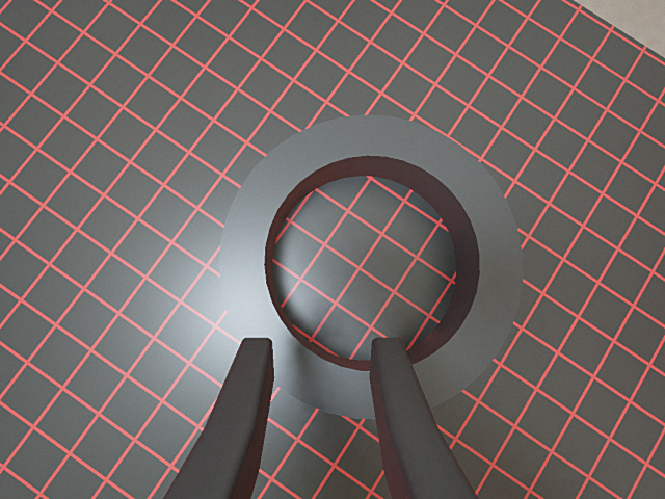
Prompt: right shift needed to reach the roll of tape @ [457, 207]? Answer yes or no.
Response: yes

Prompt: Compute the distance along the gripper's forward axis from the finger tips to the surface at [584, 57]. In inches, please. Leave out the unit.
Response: 4.7

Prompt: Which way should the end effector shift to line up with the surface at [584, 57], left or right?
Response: right

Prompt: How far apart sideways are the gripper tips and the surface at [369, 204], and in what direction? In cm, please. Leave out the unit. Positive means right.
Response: 2.0

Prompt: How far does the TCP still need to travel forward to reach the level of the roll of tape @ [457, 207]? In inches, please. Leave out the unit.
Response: 2.5

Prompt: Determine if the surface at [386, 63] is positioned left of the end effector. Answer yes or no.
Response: no

